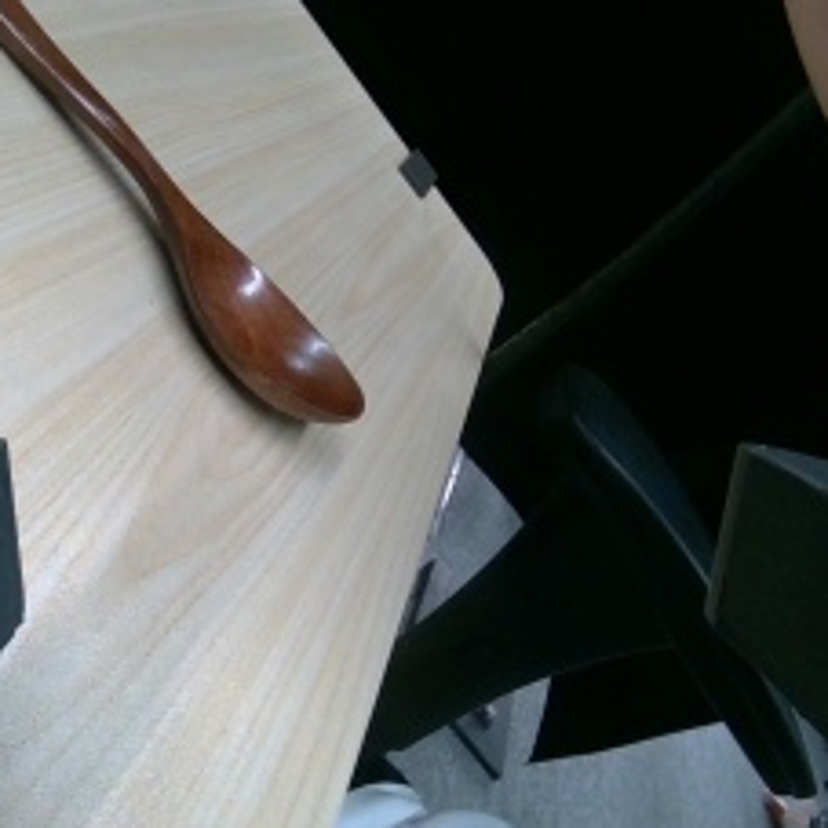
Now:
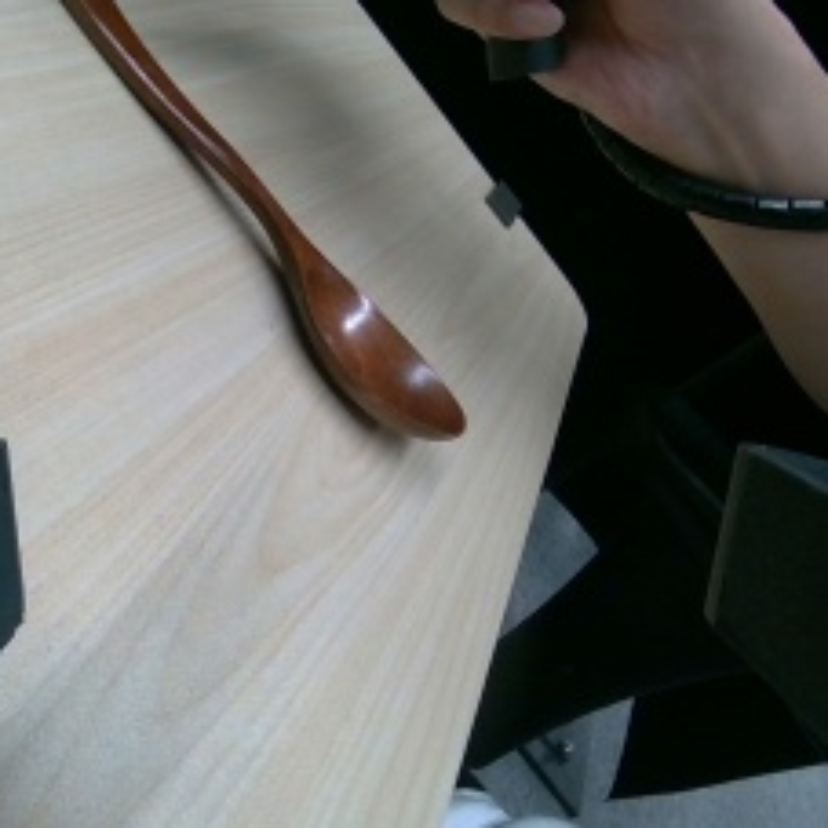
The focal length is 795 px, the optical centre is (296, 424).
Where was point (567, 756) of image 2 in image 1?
[490, 722]
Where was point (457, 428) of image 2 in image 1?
[356, 411]
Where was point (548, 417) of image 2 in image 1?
[458, 395]
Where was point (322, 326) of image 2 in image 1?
[209, 302]
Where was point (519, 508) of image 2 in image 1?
[425, 494]
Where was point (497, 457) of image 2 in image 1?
[403, 439]
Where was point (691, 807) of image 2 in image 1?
[606, 765]
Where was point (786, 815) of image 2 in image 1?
[693, 767]
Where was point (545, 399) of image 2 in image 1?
[455, 376]
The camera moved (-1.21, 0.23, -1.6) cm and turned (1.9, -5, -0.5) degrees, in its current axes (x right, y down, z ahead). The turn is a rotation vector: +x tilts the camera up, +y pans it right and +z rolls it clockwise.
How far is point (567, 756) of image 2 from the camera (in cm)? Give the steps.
Match in image 1: (490, 722)
Lens distortion: small
Corrected for the turn = (490, 722) rotated by (-1.9, 5, 0.5) degrees = (566, 763)
Disparity in y = 763 - 756 = 7 px, too small to triangulate
Depth by eye ~ 133.1 cm
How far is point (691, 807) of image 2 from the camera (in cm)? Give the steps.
Match in image 1: (606, 765)
Lens distortion: small
Corrected for the turn = (606, 765) rotated by (-1.9, 5, 0.5) degrees = (691, 814)
Disparity in y = 814 - 807 = 7 px, too small to triangulate
Depth by eye ~ 152.6 cm
